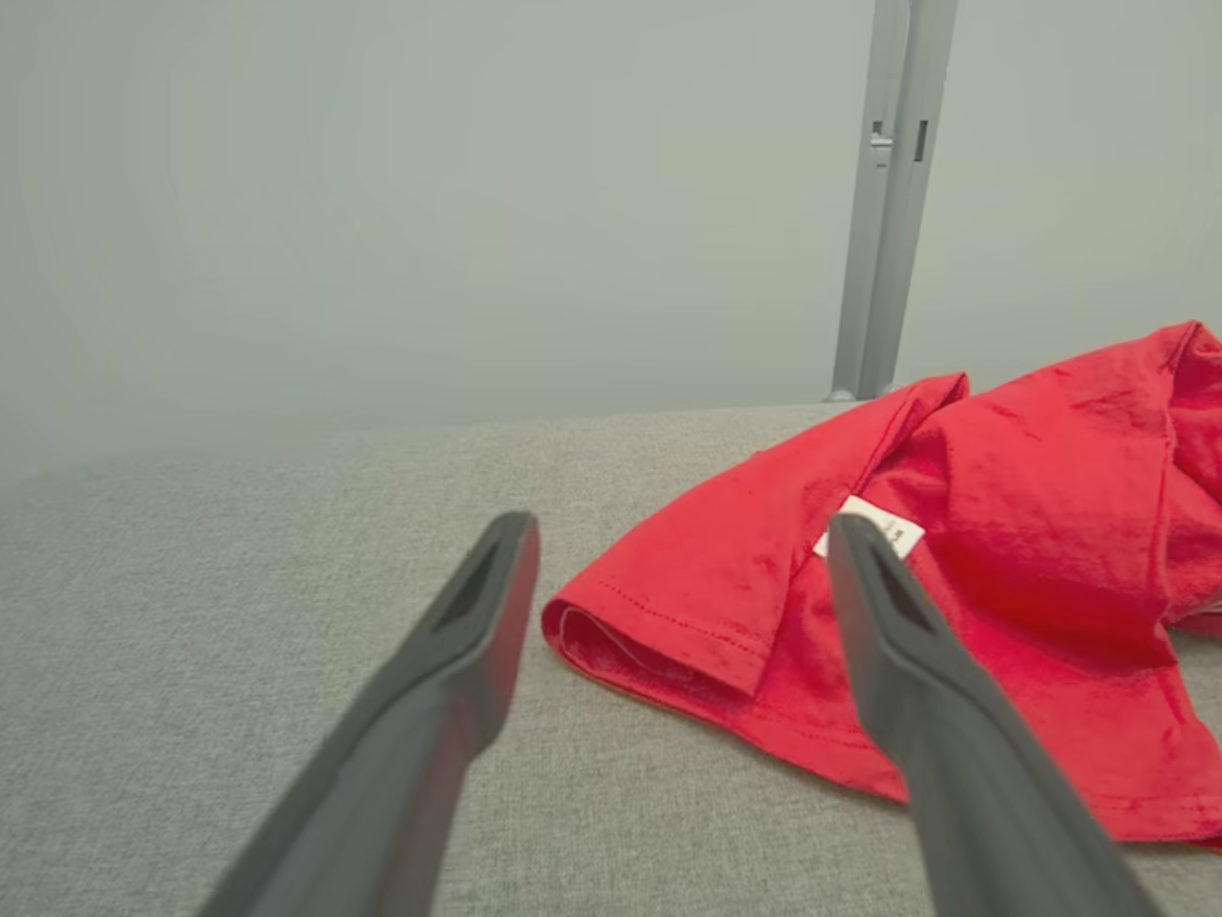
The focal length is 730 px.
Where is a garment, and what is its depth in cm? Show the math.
Position in the image: (1167, 488)
Opposite edges: (988, 393), (1123, 838)
Span in the image = sqrt((1123 - 988)^2 + (838 - 393)^2) = 465 px
Actual span: about 16.2 cm
Distance = focal length * actual span / span in the image = 730 * 16.2 / 465 = 25.4 cm
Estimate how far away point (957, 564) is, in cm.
26.2
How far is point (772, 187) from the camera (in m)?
0.669
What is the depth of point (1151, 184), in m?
0.714
